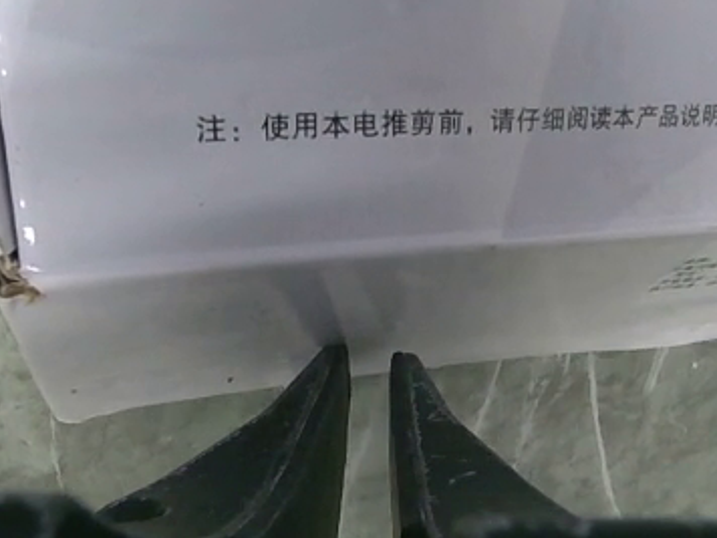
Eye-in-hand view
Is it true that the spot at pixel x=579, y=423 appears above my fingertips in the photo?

no

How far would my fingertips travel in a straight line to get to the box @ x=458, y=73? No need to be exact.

6 cm

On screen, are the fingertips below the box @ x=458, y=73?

yes

